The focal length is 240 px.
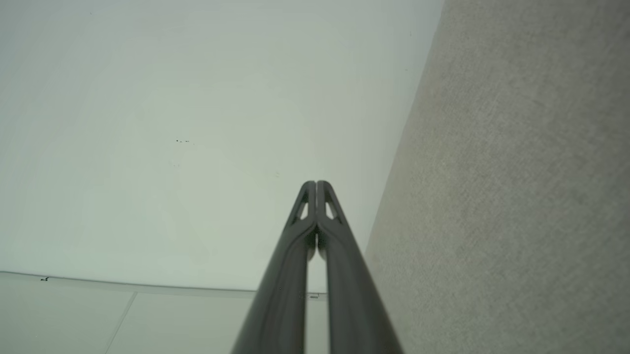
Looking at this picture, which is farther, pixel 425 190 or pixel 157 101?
pixel 157 101

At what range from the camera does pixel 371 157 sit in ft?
2.12

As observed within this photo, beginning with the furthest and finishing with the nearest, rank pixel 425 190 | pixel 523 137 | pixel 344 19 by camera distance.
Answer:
pixel 344 19 → pixel 425 190 → pixel 523 137

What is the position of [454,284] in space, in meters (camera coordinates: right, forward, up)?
(0.126, 0.213, -0.100)

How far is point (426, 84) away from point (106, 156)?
0.79 meters

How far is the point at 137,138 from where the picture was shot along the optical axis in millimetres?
608

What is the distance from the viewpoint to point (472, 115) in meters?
0.21

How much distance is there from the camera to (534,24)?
150 mm

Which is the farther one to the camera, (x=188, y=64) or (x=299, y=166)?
(x=299, y=166)

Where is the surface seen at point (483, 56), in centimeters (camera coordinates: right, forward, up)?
(14.3, 19.9, 10.0)

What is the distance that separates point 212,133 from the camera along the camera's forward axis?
608 mm

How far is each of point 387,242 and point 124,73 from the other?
2.182ft

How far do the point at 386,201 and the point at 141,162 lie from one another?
2.086ft

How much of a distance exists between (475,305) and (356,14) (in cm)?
50.5

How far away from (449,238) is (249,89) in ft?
1.64

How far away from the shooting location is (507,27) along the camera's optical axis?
173 mm

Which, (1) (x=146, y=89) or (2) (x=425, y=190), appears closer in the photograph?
(2) (x=425, y=190)

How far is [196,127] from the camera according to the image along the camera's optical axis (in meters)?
0.59

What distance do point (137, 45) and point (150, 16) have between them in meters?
0.07

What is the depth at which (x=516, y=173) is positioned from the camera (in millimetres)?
159

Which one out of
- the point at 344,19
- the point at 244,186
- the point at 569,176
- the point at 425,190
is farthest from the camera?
the point at 244,186

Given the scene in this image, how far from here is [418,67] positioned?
1.690ft

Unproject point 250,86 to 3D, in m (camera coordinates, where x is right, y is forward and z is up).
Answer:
(-0.145, 0.552, 0.201)
